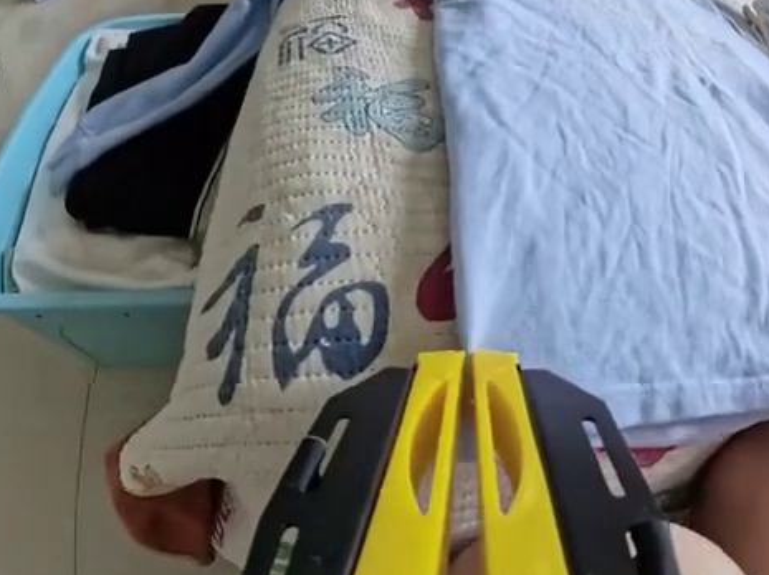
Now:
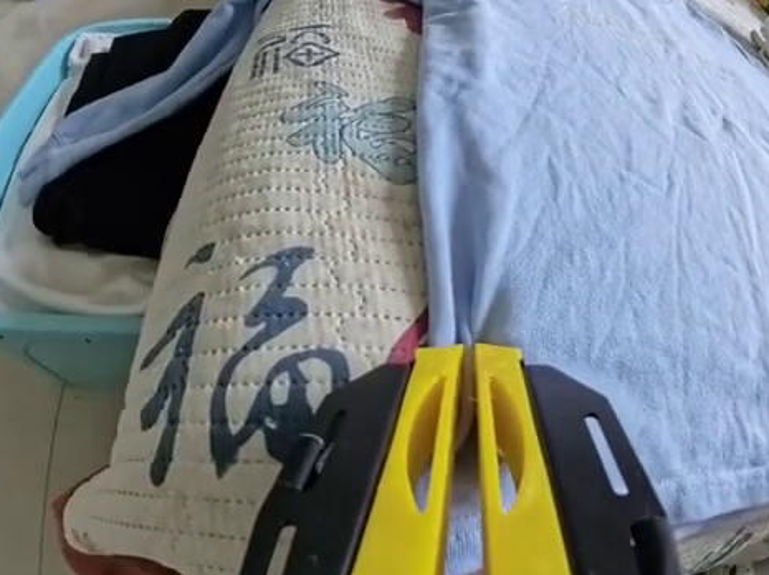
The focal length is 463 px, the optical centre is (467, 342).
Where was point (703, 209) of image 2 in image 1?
[690, 169]
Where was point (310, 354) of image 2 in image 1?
[355, 287]
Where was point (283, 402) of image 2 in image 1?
[335, 325]
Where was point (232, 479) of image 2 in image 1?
[294, 391]
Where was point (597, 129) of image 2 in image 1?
[592, 102]
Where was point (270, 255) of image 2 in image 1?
[315, 210]
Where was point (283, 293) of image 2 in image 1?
[329, 240]
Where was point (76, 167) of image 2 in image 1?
[105, 156]
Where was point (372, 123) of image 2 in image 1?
[393, 101]
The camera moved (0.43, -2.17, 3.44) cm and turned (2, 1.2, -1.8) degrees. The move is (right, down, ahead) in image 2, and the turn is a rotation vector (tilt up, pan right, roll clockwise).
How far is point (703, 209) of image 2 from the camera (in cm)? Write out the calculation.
Same point in image 1: (690, 169)
Lens distortion: too large to triangulate
Depth ≈ 26.6 cm
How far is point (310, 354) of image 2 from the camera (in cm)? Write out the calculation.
Same point in image 1: (355, 287)
Lens distortion: small
Corrected for the turn = (355, 287) rotated by (-2, -1.2, 1.8) degrees = (347, 299)
Shift in y = 299 - 354 = -55 px
Pixels from centre = 299 - 342 = -43 px
Depth = (focal length * move down - pixels from centre * move ahead) / shift = (463 * (-2.17) - (-43) * 3.44) / (-55) = (-1004.71 - (-147.92)) / (-55) = -856.79 / (-55) = 15.6 cm
